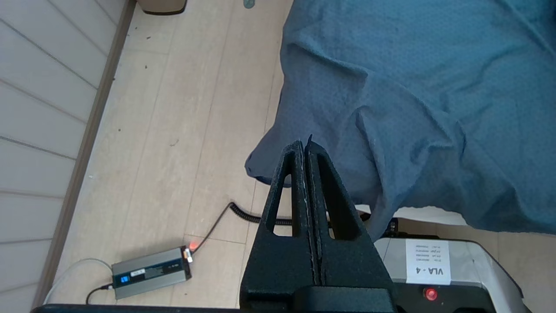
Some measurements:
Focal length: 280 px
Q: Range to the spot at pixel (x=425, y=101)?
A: Approximately 14.4 inches.
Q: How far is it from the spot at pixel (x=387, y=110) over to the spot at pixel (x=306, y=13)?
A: Approximately 6.9 inches.
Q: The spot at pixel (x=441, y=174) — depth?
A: Approximately 15.1 inches.
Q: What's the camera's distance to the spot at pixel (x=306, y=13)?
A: Approximately 15.3 inches.
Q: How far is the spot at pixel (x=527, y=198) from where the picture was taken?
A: Approximately 15.2 inches.
